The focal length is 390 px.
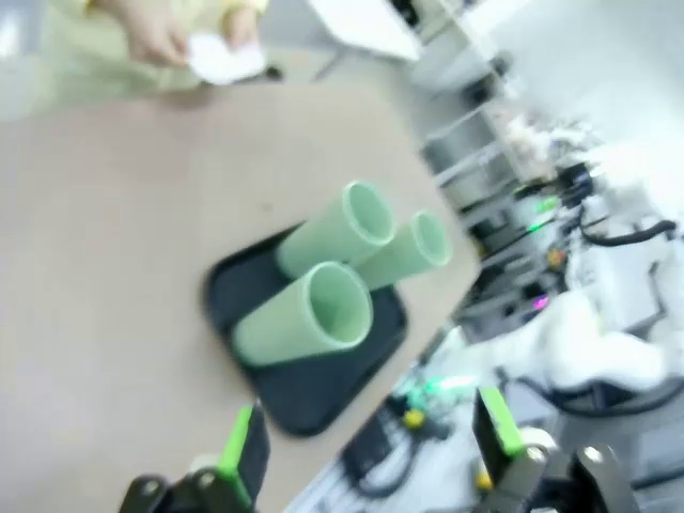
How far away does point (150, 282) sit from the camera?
1.349ft

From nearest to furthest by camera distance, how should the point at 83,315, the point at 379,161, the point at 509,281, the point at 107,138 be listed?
the point at 83,315
the point at 107,138
the point at 379,161
the point at 509,281

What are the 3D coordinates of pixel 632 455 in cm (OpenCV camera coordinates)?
(257.6, 171.4, 243.9)

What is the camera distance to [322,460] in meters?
0.484

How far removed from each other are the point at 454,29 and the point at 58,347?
12.484 feet

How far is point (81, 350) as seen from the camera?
0.330 metres

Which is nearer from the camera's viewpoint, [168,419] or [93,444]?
[93,444]

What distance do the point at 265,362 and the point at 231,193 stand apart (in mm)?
242

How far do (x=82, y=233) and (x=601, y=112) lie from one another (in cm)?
444.3

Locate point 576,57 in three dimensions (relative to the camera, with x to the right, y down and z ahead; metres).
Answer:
(2.433, -2.127, 3.110)

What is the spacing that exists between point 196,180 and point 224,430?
32.7 centimetres

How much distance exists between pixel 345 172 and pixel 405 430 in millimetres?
577

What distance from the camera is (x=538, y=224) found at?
2.309 m

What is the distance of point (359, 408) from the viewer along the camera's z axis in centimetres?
56.2

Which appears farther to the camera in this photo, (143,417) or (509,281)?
(509,281)

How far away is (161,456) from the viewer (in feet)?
1.137

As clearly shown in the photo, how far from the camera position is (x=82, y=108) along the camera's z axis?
40.6 centimetres

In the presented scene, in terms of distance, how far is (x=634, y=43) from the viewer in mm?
2740

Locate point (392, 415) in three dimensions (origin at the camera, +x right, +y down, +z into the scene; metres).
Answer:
(0.111, 0.331, 0.797)

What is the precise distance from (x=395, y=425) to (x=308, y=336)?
21.74 inches

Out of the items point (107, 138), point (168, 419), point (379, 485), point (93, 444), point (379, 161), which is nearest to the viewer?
point (93, 444)

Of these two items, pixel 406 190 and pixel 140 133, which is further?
pixel 406 190

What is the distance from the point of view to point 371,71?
2.730 m
